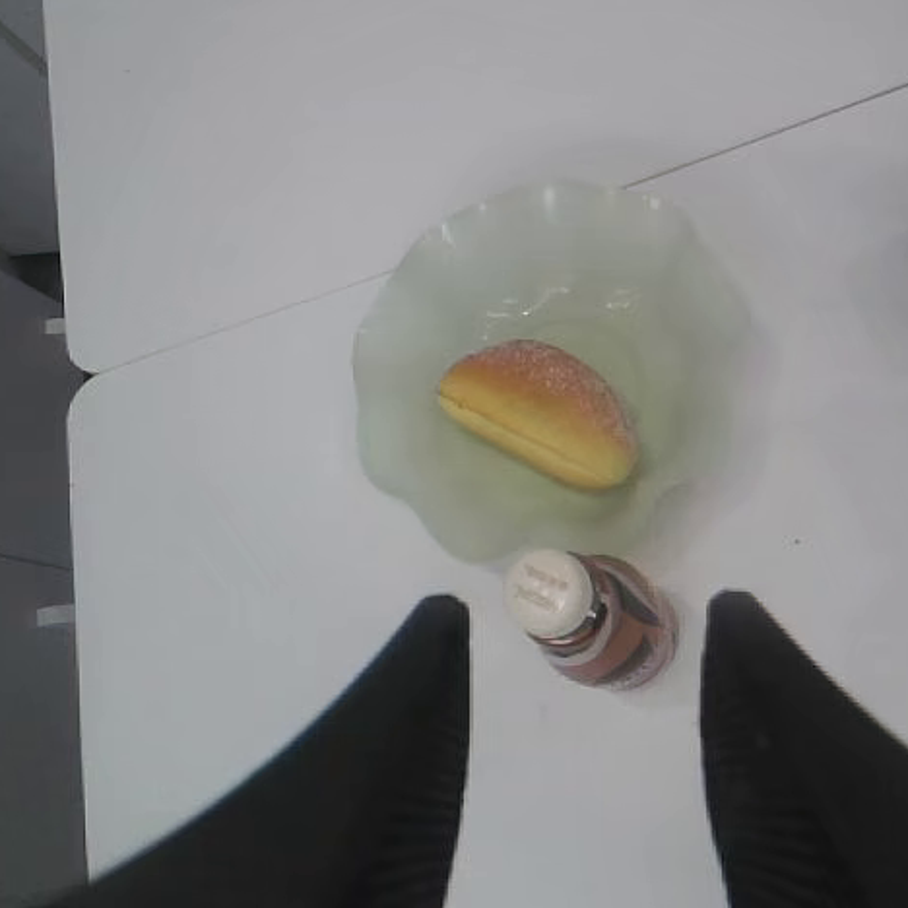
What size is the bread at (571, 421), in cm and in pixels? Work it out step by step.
Actual size ≈ 10.6 cm
Edge pixels: (461, 360), (636, 457)
Apparent size = √((636 - 461)² + (457 - 360)²) = 200 px
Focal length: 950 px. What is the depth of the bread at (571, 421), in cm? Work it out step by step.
Distance from the camera = focal length · actual size / apparent size = 950 · 10.6 / 200 = 50.4 cm
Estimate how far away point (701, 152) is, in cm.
58.5
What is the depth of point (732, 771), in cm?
10.2
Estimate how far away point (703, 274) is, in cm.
51.0
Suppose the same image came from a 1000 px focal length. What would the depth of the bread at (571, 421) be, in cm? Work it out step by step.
Distance from the camera = focal length · actual size / apparent size = 1000 · 10.6 / 200 = 53.0 cm
